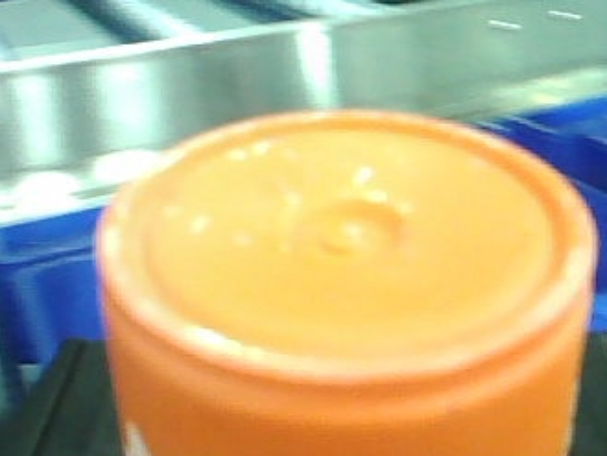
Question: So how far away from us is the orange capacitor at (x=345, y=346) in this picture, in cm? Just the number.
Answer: 7.5

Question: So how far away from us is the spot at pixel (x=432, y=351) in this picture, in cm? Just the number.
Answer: 7.4

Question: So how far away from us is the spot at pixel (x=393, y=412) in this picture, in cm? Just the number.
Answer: 7.4

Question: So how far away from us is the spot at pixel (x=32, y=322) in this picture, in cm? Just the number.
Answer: 123.8

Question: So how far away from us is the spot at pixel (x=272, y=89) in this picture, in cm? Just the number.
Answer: 66.0

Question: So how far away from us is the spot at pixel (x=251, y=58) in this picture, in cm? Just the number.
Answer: 64.6

